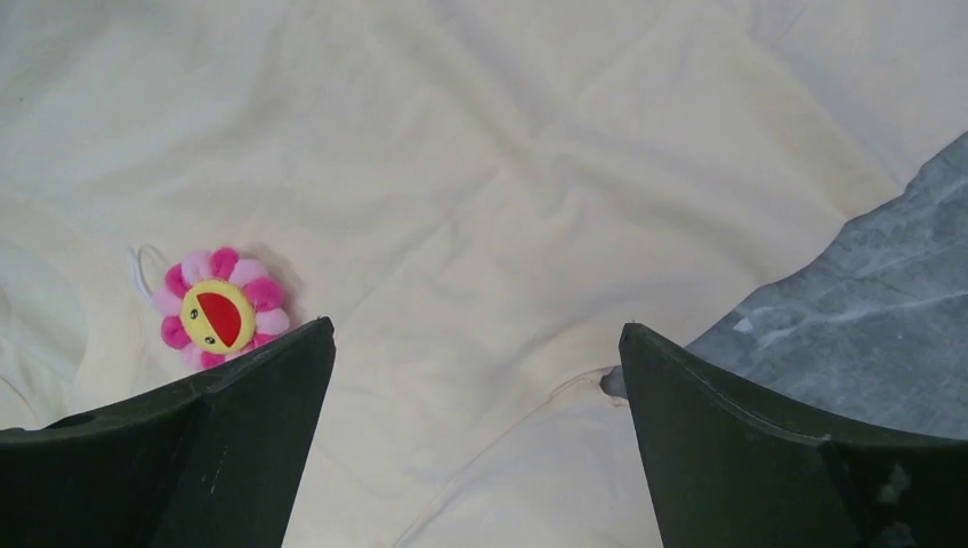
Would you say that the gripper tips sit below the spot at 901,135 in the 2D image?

Yes.

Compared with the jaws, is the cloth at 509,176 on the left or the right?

My answer: right.

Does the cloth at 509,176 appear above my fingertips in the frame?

Yes.

